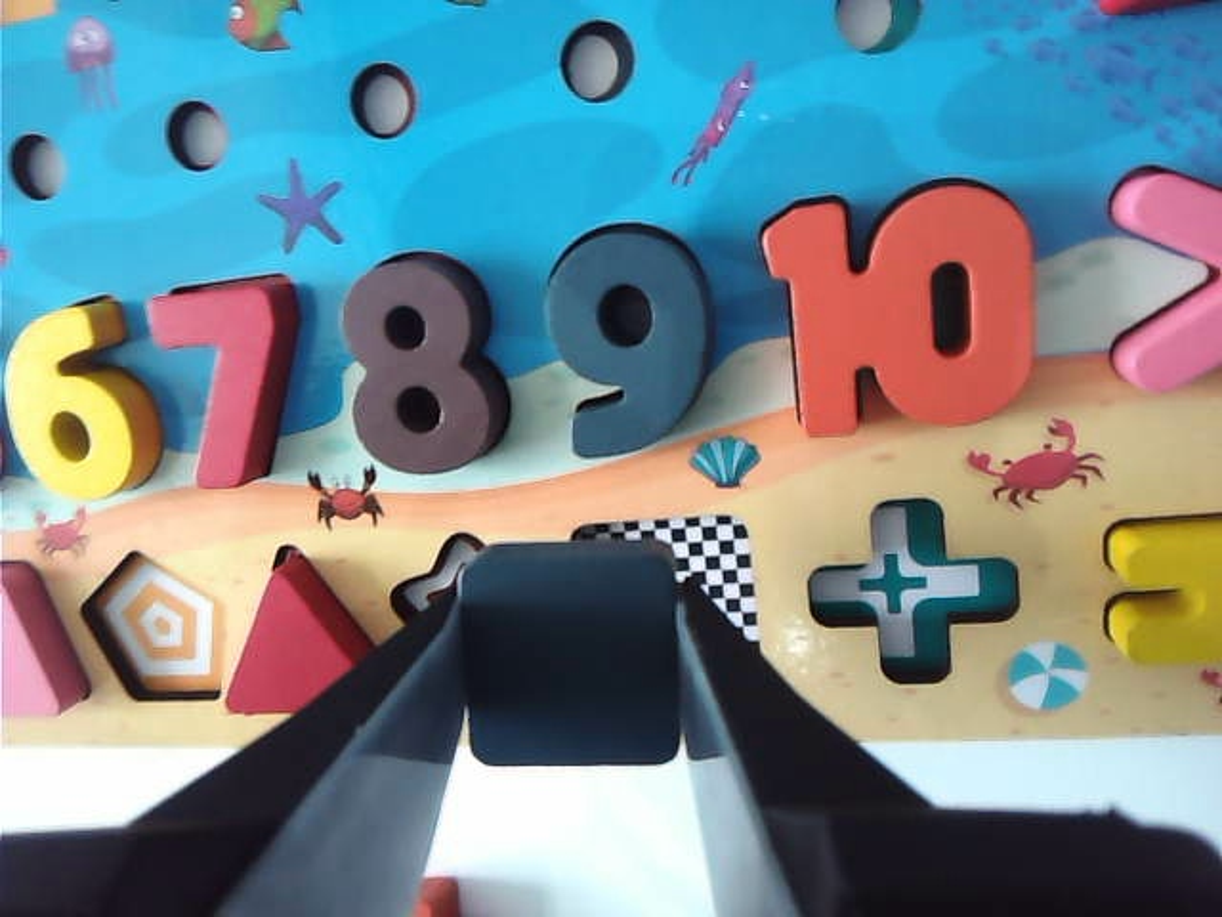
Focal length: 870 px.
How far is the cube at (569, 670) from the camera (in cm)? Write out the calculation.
True size ≈ 3.1 cm
Edge pixels: (567, 544), (572, 765)
Size in the image = √((572 − 567)² + (765 − 544)²) = 221 px
Distance from the camera = focal length × true size ÷ size in the image = 870 × 3.1 ÷ 221 = 12.2 cm
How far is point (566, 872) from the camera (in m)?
0.19
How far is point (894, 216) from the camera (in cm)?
13.7
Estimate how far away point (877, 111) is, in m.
0.14
